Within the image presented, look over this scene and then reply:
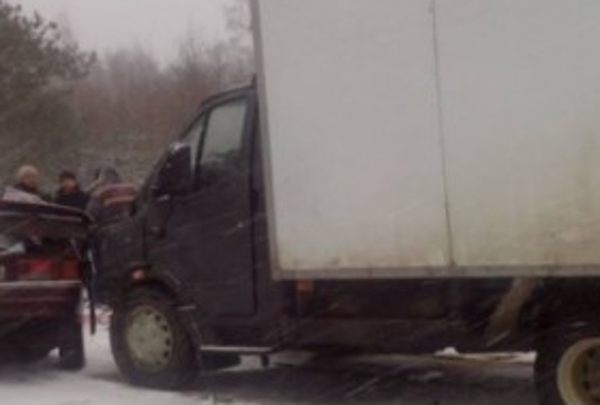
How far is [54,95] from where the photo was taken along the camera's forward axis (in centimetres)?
3126

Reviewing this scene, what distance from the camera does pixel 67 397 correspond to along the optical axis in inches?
324

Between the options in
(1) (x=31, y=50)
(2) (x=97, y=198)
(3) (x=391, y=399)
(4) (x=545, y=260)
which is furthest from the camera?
(1) (x=31, y=50)

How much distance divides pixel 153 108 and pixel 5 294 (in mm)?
34255

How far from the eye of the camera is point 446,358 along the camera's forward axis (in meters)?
9.11

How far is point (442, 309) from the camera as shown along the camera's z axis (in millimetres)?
6914

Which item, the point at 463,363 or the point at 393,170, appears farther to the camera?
the point at 463,363

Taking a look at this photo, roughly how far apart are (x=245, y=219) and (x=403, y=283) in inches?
51.7

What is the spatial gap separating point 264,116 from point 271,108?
76mm

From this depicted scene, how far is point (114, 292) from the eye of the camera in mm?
8785

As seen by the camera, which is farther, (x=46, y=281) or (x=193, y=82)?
(x=193, y=82)

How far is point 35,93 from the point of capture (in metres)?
30.7

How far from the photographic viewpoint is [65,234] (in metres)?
9.08

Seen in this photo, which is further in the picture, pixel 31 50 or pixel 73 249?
pixel 31 50

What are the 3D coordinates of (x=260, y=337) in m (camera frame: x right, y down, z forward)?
(-0.26, 0.90, 7.81)

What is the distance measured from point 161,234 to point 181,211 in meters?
0.27

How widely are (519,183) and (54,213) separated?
4.15 metres

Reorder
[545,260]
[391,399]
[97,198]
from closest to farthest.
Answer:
[545,260] → [391,399] → [97,198]

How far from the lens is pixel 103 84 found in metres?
49.3

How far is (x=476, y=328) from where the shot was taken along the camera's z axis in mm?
6787

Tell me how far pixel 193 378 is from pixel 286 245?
1.57m

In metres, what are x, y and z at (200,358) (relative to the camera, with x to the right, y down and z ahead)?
(-0.70, 1.11, 8.29)

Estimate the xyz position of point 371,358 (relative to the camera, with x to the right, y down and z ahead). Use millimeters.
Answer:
(573, 1248, 9353)
